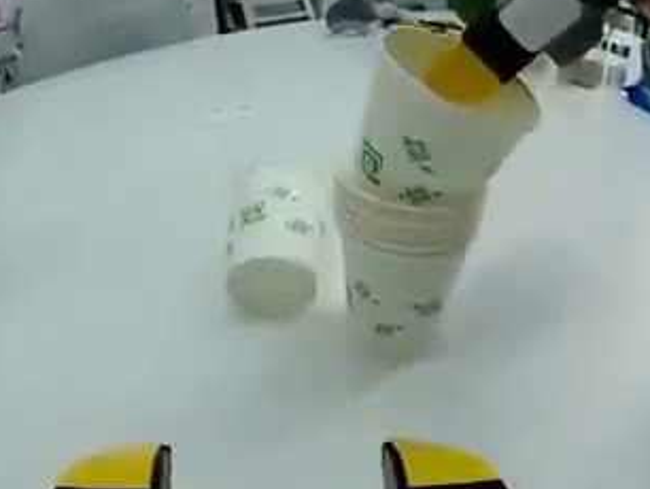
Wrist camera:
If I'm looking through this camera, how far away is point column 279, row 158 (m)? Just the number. 0.463
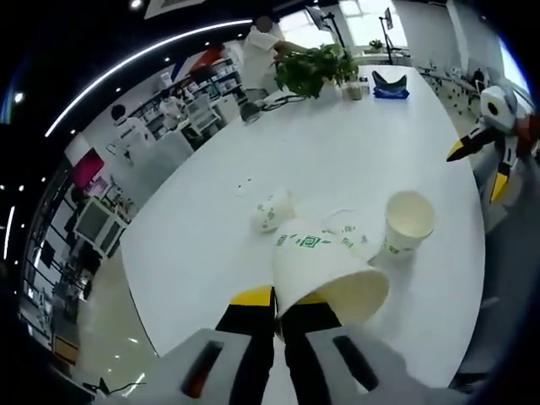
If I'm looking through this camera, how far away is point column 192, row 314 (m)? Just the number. 0.279
